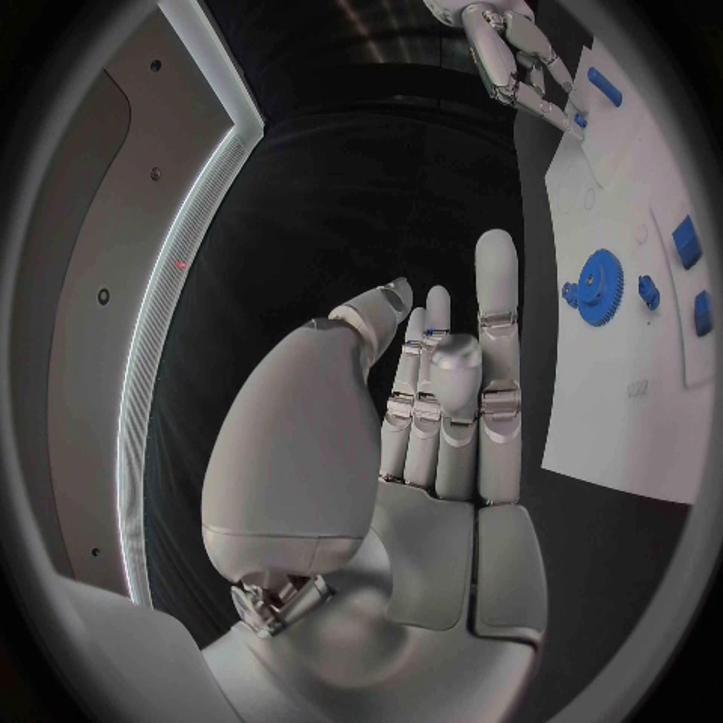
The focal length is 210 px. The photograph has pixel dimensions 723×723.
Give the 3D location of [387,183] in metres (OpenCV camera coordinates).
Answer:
(0.087, -0.547, 0.662)

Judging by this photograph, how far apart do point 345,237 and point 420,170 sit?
374 millimetres

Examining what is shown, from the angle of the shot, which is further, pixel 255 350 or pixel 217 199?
pixel 217 199

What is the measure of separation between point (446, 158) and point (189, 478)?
1592mm

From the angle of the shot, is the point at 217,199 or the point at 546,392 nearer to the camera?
the point at 546,392

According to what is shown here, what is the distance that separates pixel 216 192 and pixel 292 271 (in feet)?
3.232

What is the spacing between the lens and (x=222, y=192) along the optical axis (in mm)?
982

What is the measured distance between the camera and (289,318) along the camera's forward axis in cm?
65.5

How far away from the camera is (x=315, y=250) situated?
671 millimetres

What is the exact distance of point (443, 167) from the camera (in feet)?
2.022

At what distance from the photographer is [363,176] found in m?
0.669

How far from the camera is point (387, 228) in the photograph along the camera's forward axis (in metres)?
0.630

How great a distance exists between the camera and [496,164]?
22.28 inches

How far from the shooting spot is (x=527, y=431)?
23.3 centimetres

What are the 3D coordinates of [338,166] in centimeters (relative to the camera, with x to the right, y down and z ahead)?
(-11.3, -67.4, 72.0)

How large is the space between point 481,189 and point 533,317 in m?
0.571
